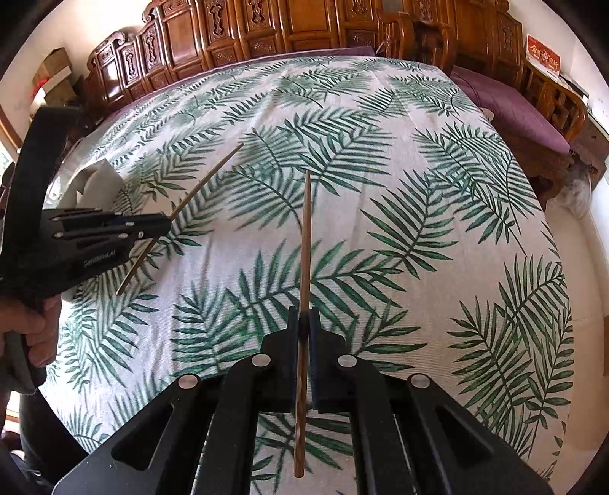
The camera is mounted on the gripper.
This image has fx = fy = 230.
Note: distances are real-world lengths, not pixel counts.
the spot at (179, 104)–the spot at (347, 102) distance	15 inches.
real distance the spot at (229, 167) to the spot at (218, 104)	8 inches.
farther one between the spot at (347, 102) and the spot at (129, 233)	The spot at (347, 102).
camera range to the spot at (229, 167)	9 inches.
